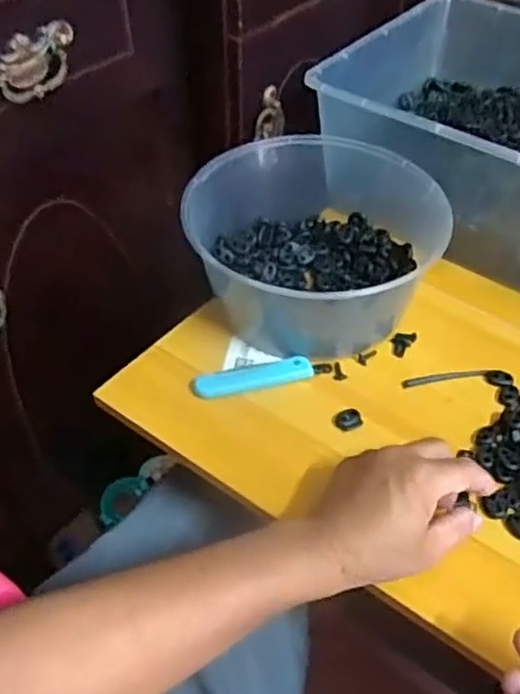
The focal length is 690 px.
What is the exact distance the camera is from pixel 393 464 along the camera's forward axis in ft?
1.45

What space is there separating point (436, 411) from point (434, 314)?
0.11 metres

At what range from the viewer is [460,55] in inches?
33.54

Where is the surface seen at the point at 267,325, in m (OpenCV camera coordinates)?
(0.007, -0.018, 0.600)

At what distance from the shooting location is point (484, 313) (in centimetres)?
63.1

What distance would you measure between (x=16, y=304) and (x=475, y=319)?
0.43 metres

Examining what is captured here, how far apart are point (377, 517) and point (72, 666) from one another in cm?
19.7

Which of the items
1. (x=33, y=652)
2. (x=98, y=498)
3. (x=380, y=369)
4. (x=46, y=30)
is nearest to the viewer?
(x=33, y=652)

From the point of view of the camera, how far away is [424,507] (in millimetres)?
435

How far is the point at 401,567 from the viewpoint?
1.411 feet

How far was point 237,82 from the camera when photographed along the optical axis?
27.51 inches

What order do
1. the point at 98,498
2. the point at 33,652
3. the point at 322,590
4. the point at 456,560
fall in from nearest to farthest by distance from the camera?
the point at 33,652 < the point at 322,590 < the point at 456,560 < the point at 98,498

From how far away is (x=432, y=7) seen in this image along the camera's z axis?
0.81 metres

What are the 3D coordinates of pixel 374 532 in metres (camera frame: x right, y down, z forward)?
(0.073, 0.117, 0.424)

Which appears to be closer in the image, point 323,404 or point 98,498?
point 323,404

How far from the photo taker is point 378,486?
438 mm

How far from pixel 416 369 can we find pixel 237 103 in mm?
329

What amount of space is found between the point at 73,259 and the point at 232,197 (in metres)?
0.17

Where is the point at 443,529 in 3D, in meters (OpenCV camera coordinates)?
(0.123, 0.122, 0.447)

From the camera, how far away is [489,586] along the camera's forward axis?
0.46 m

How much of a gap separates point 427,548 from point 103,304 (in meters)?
0.45

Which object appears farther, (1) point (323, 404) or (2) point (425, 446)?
(1) point (323, 404)
